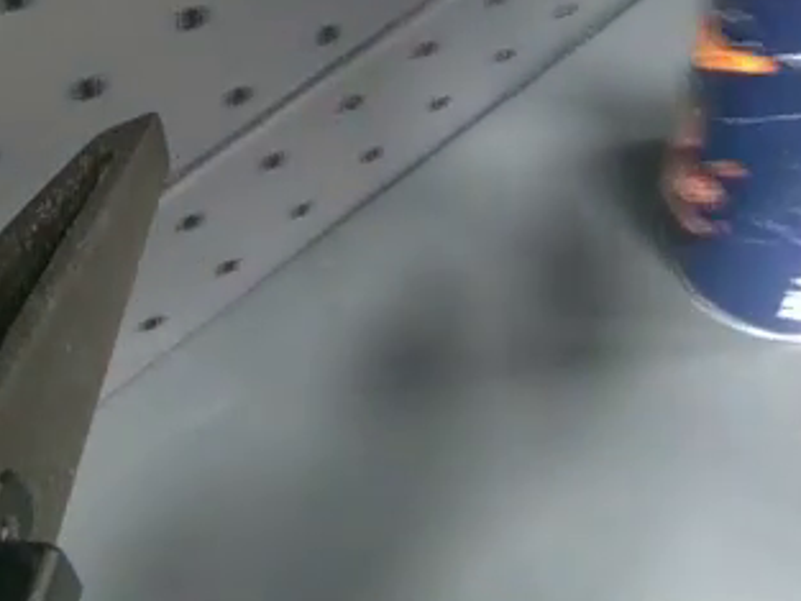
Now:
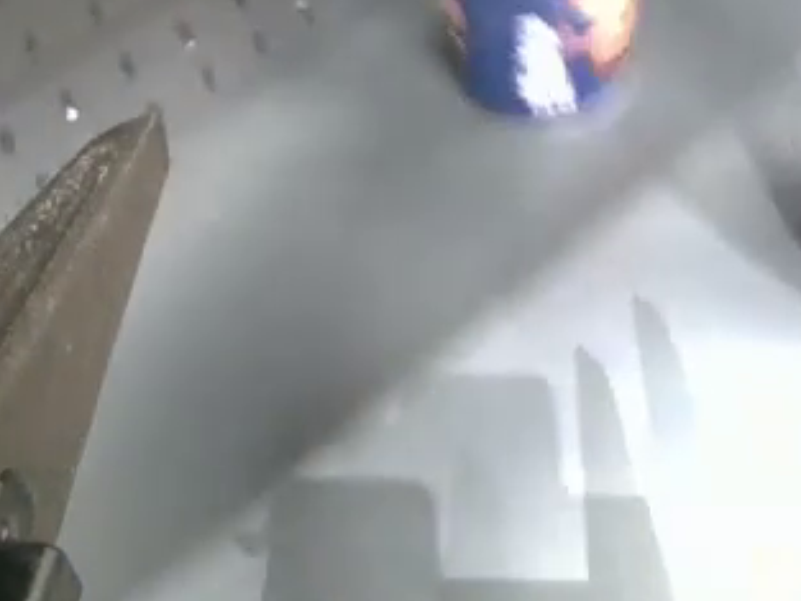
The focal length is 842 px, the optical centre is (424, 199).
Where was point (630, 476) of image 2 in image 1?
out of view
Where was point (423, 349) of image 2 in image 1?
out of view
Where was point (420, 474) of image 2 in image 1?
out of view
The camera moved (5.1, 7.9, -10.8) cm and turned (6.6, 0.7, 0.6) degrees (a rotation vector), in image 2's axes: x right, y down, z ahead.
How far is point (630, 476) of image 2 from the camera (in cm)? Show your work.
In image 1: out of view, so can't triangulate
Depth by eye ≈ 22.9 cm
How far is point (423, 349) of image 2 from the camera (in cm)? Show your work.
In image 1: out of view, so can't triangulate
Depth by eye ≈ 26.2 cm
